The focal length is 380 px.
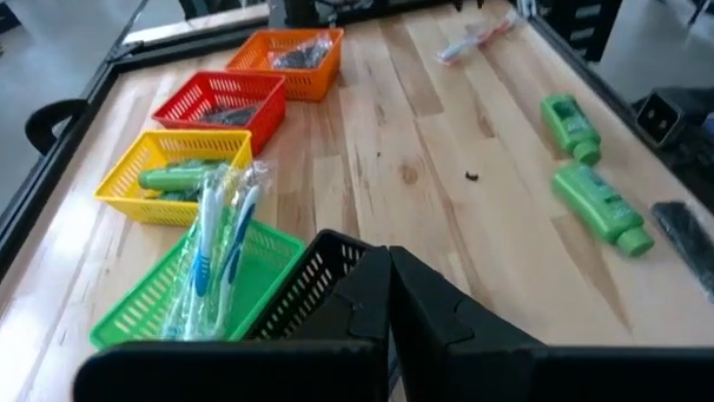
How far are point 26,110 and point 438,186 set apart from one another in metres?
3.38

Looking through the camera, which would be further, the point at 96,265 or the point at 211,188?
the point at 96,265

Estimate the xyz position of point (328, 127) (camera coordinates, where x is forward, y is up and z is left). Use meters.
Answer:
(0.524, 0.100, 0.040)

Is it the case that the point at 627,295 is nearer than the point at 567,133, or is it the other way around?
the point at 627,295

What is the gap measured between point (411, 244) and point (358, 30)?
48.5cm

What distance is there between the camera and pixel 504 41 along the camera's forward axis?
0.60m

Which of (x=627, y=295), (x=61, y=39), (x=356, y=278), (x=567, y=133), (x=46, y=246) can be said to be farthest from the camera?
(x=61, y=39)

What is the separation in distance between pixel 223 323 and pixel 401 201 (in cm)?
21.6

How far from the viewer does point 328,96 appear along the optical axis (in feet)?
1.89

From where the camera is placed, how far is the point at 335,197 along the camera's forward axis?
1.434 feet

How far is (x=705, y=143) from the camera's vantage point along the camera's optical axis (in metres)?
0.36

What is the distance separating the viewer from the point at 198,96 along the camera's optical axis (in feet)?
1.87

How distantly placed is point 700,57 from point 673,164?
2.18 meters

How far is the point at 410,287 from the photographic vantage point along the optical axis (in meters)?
0.08

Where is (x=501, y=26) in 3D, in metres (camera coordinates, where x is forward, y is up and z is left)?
(0.621, 0.283, -0.234)

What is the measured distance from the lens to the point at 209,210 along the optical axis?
327mm

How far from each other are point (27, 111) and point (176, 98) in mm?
3006

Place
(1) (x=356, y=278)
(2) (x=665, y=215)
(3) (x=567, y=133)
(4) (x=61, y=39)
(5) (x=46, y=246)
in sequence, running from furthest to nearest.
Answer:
(4) (x=61, y=39) → (5) (x=46, y=246) → (3) (x=567, y=133) → (2) (x=665, y=215) → (1) (x=356, y=278)

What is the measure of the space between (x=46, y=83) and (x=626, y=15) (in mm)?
4062

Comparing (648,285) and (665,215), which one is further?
(665,215)

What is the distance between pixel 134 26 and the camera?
3.29m

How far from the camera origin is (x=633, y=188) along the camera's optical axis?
38.2cm

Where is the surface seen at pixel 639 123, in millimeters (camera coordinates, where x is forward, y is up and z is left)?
(420, 85, -310)
